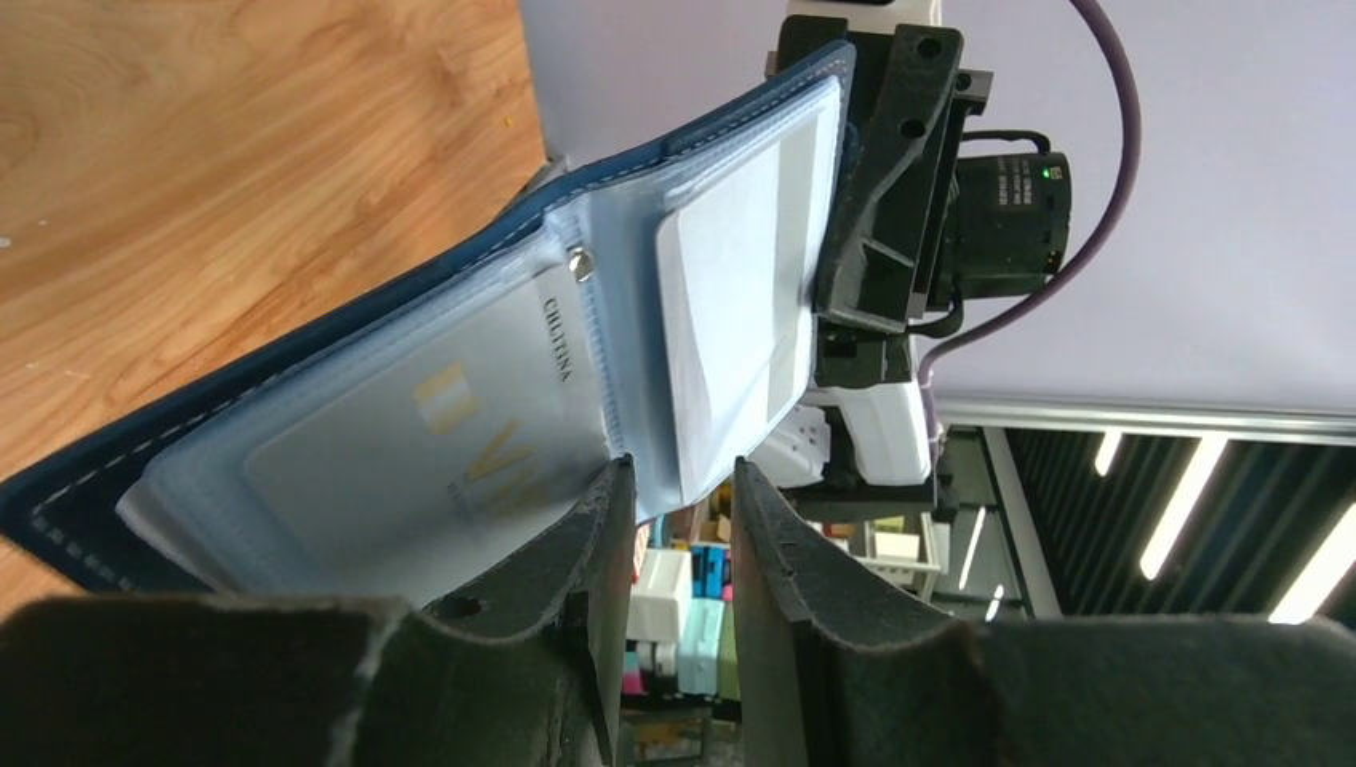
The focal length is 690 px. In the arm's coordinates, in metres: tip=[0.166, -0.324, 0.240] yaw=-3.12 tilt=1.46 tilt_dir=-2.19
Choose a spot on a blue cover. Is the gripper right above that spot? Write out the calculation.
Blue cover: pixel (58, 499)
Where the gripper would land: left of the picture
Error right in the picture ≈ -0.083 m (as if seen from straight overhead; perspective puts the point's pixel right of the landing spot)
Error up in the picture ≈ 0.002 m
Picture right, in the arm's axes = (cos(yaw), sin(yaw)) = (cos(-3.12), sin(-3.12)) = (-1.000, -0.022)
Picture up, in the arm's axes = (-sin(yaw), cos(yaw)) = (0.022, -1.000)
Move = error right × picture right + error up × picture up = -0.083 × (-1.000, -0.022) + 0.002 × (0.022, -1.000) = (0.083, 0.000) m
Target = tip + move = (0.166, -0.324) + (0.083, 0.000) = (0.249, -0.324) m
Length of the move = √(0.083² + 0.000²) = 0.083 m
Lined up (within 0.02 m)? 0.083 ≥ 0.02, so no
